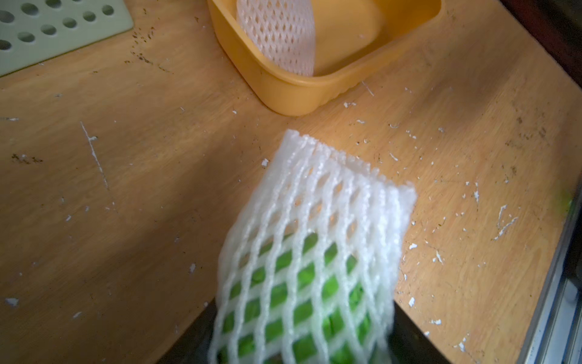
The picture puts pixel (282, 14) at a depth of 188 mm.
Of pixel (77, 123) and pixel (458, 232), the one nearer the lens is pixel (77, 123).
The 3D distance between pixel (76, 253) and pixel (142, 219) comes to 44 mm.
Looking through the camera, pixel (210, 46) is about 212 mm away.
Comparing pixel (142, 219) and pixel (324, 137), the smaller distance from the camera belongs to pixel (142, 219).
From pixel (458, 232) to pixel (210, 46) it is 332 mm.
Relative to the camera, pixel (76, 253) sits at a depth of 145 mm.
